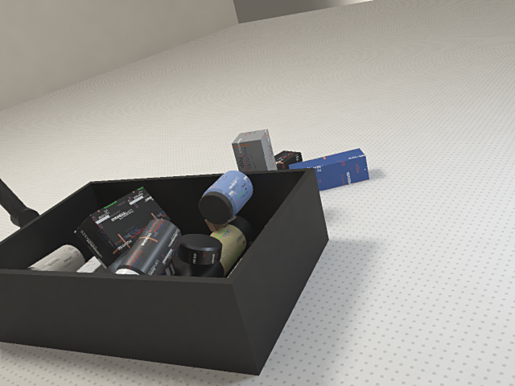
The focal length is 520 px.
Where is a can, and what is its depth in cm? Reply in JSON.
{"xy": [199, 249], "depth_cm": 94.2}
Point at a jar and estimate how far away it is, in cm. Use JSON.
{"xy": [225, 197], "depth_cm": 100.0}
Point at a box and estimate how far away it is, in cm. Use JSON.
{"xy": [119, 226], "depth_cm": 98.1}
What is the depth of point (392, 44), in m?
2.926
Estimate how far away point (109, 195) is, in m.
1.290
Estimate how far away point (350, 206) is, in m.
1.235
